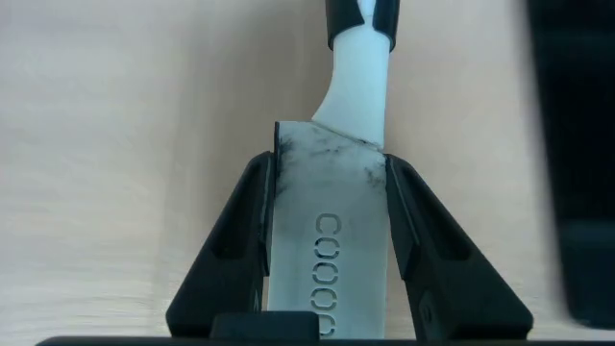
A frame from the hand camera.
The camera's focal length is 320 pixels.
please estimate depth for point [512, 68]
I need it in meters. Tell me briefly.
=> Point [512, 68] appears at a camera distance of 0.231 meters.
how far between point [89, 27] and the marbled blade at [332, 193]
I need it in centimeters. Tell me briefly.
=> The direct distance between point [89, 27] and the marbled blade at [332, 193] works out to 25.0 centimeters.
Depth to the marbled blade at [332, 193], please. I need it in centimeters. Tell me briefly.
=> Relative to the camera, the marbled blade at [332, 193] sits at a depth of 12.6 centimeters.
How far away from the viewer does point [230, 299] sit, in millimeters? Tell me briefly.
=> Along the camera's viewing axis, point [230, 299] is 72 millimeters out.
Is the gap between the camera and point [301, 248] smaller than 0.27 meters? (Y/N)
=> Y
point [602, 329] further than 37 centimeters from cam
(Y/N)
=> N
